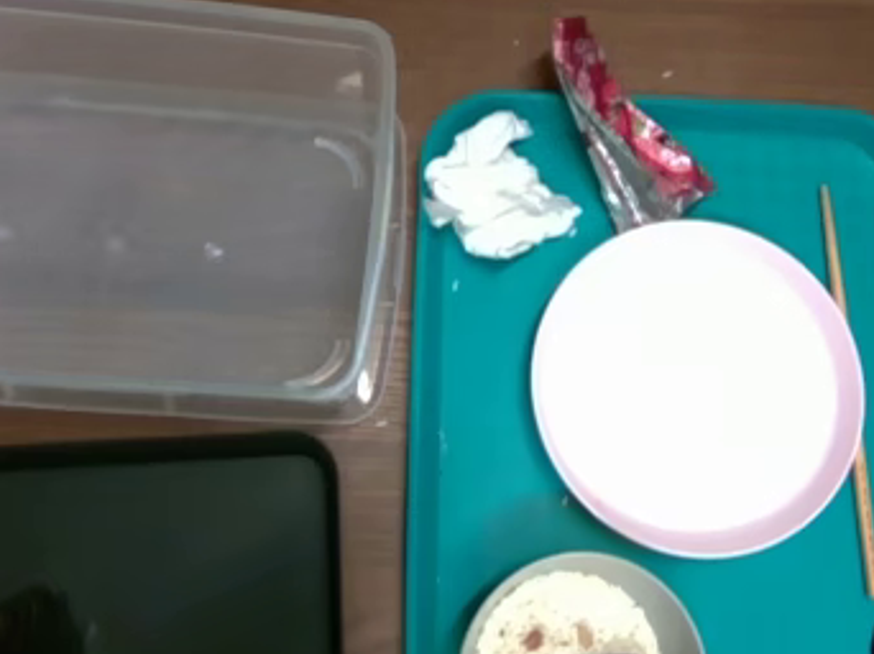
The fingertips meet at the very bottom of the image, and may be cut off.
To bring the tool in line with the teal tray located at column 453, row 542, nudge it left.
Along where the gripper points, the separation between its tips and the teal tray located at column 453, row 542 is twenty-eight centimetres.
